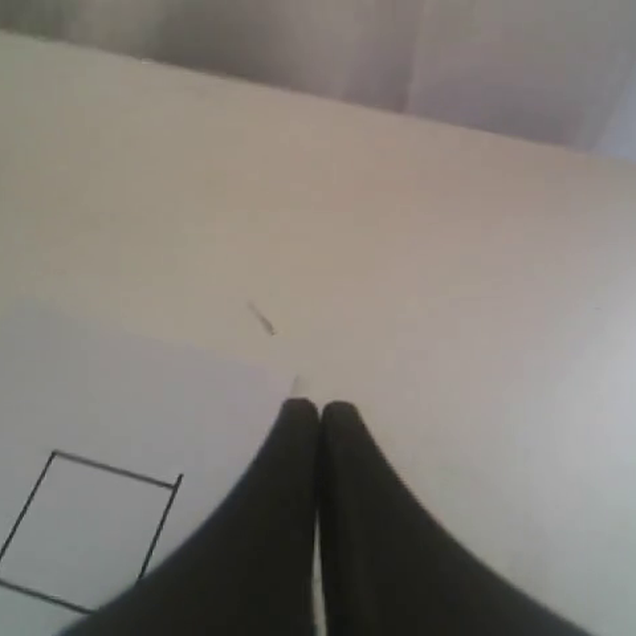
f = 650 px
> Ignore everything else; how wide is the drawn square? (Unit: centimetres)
About 8.7 centimetres
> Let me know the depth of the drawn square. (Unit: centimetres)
About 40.4 centimetres
